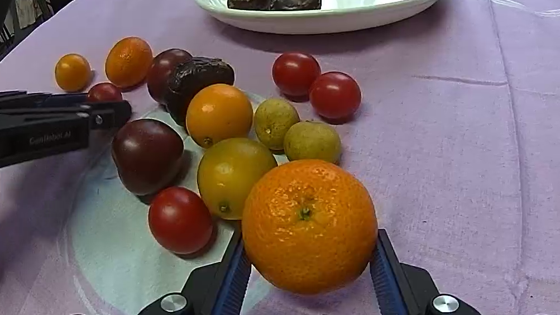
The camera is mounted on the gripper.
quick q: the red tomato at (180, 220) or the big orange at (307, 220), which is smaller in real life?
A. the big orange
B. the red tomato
B

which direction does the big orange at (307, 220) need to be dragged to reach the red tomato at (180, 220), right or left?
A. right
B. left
B

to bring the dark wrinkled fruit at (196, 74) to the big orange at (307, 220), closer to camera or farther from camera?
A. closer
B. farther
A

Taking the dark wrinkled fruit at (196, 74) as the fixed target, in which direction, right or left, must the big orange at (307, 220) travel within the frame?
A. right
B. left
B

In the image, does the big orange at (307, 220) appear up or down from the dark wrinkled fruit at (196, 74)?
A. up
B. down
B

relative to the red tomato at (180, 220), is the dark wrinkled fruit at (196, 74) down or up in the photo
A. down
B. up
B

